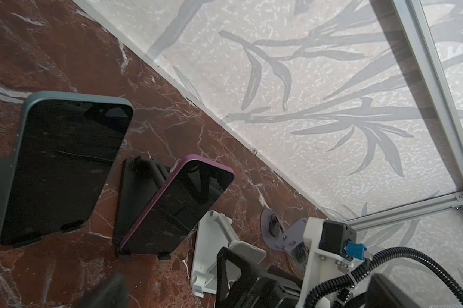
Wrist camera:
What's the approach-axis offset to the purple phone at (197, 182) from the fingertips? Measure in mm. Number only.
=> 168
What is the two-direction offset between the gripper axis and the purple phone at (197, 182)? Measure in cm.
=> 5.1 to the left, 6.7 down
